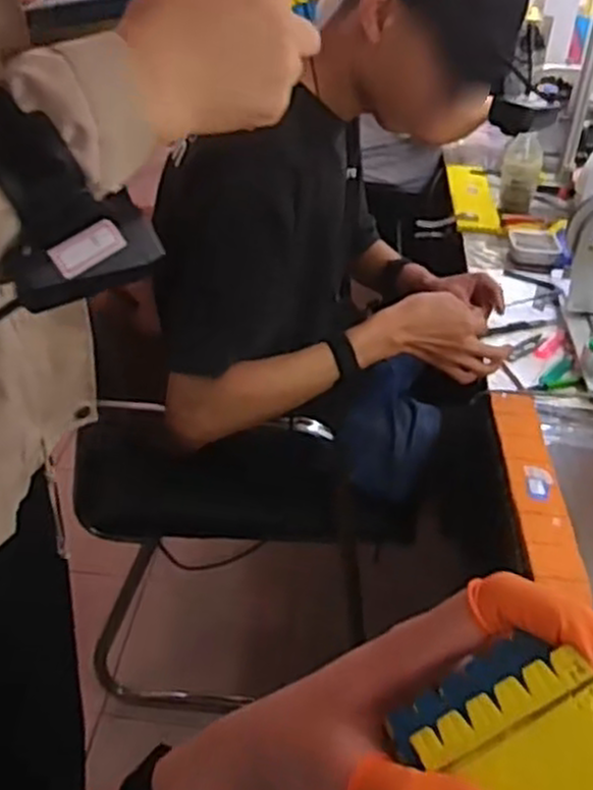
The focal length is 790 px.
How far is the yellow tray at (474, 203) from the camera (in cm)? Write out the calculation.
Edge pixels: (467, 165), (480, 234)
Physical size ≈ 14.0 cm
Apparent size = sqrt((480 - 467)^2 + (234 - 165)^2) = 70 px
Distance = focal length * physical size / apparent size = 790 * 14.0 / 70 = 158.0 cm
